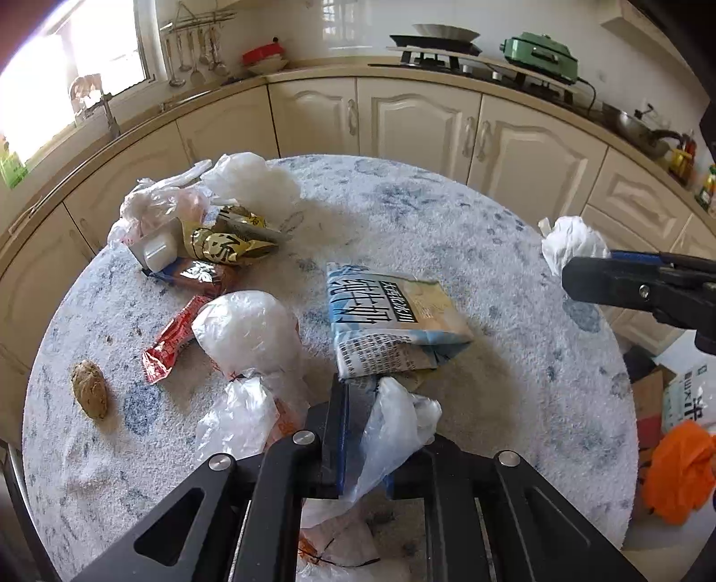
farther item, the spot at pixel (316, 76) vs the thin plastic bag at (398, 430) ... the spot at pixel (316, 76)
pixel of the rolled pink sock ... no rolled pink sock visible
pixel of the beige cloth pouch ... not in frame
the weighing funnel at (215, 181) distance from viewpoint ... not in the image
distance camera to the spot at pixel (502, 474) ... 6.1 centimetres
